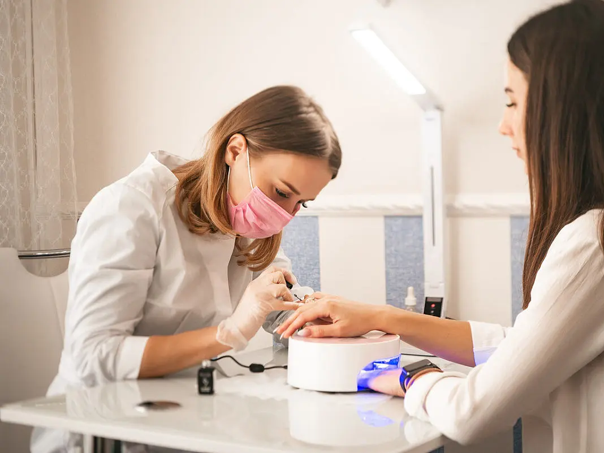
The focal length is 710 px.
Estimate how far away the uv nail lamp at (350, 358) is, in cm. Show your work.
Endpoints: (287, 365), (400, 360)
Actual size ≈ 19.5 cm
Apparent size = √((400 - 287)² + (365 - 360)²) = 113 px
Depth = focal length × actual size / apparent size = 710 × 19.5 / 113 = 122.5 cm
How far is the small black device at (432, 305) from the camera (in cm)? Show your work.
Endpoints: (435, 296), (435, 316)
Actual size ≈ 5.8 cm
Apparent size = 316 - 296 = 20 px
Depth = focal length × actual size / apparent size = 710 × 5.8 / 20 = 205.9 cm
